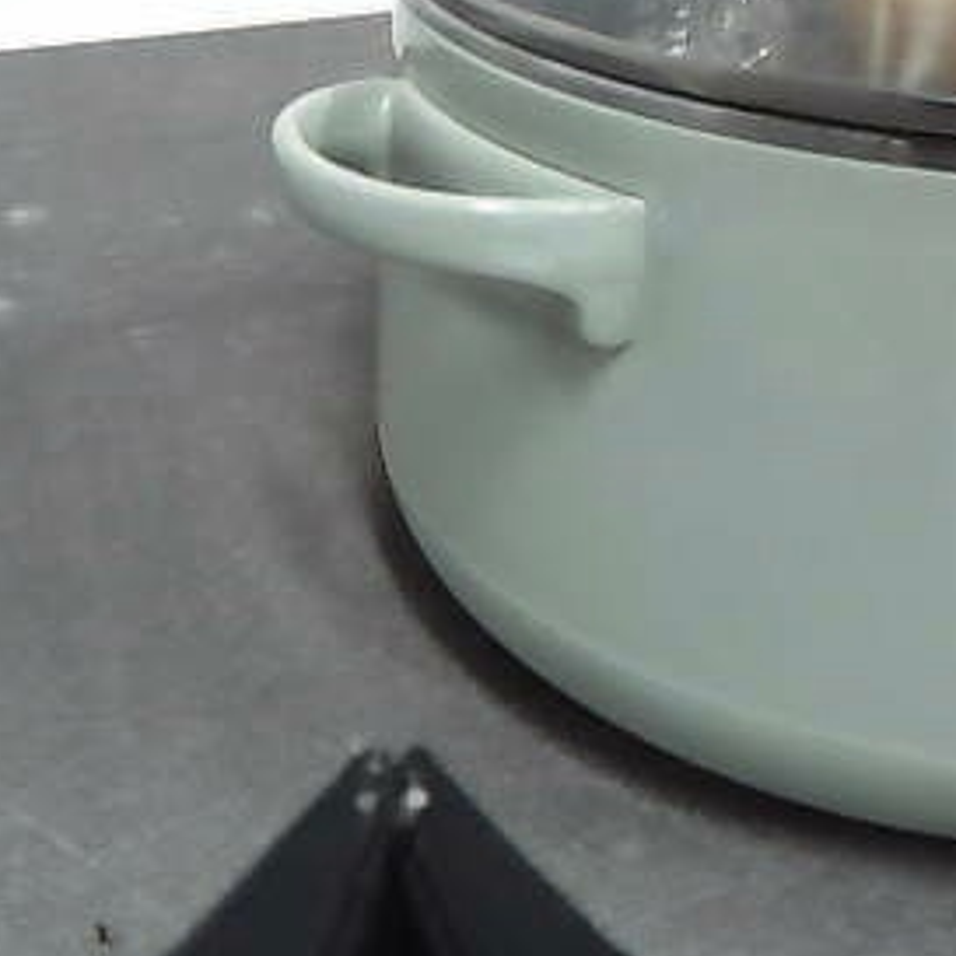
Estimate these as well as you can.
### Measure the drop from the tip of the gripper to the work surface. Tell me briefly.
I'd estimate 0.120 metres.

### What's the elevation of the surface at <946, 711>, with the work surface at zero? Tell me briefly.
It's 0.049 metres up.

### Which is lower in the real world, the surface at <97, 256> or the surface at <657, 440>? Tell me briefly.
The surface at <97, 256> is lower.

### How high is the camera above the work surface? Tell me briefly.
It's 0.213 metres up.

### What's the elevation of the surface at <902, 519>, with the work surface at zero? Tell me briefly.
It's 0.082 metres up.

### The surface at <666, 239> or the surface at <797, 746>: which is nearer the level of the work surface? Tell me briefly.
It's the surface at <797, 746>.

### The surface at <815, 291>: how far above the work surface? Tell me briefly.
It's 0.115 metres up.

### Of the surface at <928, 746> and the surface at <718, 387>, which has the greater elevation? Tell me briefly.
It's the surface at <718, 387>.

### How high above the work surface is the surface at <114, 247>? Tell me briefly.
It's 0.000 metres up.

